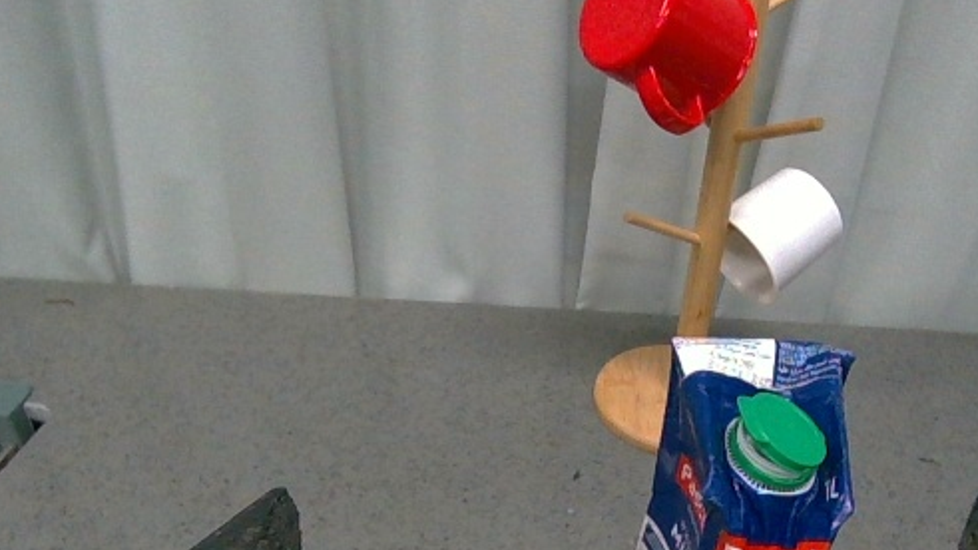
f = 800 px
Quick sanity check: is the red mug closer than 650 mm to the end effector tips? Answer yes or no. Yes
